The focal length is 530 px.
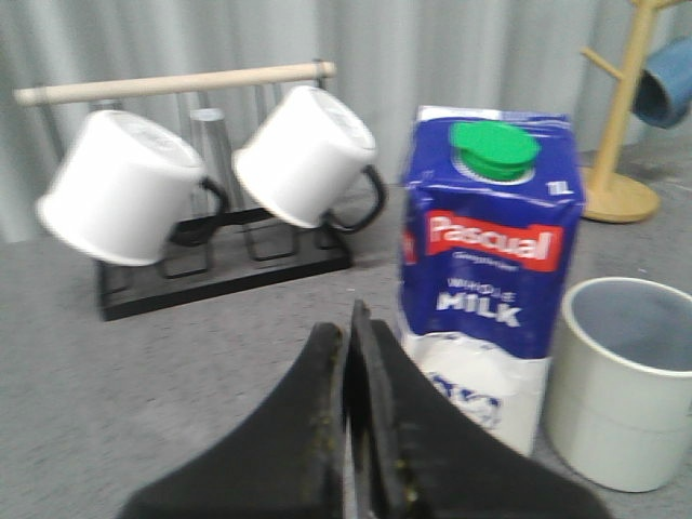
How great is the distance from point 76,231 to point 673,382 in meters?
0.380

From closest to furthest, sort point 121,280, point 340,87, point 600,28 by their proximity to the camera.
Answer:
1. point 121,280
2. point 340,87
3. point 600,28

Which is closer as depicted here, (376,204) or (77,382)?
(77,382)

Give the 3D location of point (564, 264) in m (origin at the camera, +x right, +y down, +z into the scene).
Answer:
(0.091, 0.012, 0.222)

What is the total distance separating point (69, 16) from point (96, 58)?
0.043m

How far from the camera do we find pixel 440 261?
0.773ft

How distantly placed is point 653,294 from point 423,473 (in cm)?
30.2

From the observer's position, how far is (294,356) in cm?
41.1

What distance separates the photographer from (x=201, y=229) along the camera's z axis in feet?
1.519

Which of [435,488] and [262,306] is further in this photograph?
[262,306]

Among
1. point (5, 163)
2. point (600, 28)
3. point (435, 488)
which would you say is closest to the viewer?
point (435, 488)

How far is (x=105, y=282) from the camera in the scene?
48.5 centimetres

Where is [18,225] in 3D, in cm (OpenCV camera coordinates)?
(-34.6, -1.1, 56.5)

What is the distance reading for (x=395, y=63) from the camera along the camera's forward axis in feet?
2.120

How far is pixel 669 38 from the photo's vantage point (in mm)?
750

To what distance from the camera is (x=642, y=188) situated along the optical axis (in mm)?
634

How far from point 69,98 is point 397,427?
0.417 m

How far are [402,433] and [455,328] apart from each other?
0.187 m

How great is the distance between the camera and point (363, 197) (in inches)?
25.83

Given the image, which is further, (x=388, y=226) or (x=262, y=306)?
(x=388, y=226)

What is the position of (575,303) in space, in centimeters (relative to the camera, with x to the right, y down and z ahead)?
(13.1, 3.9, 30.5)

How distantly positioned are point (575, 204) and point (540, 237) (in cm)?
1.8

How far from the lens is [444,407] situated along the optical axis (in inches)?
3.17
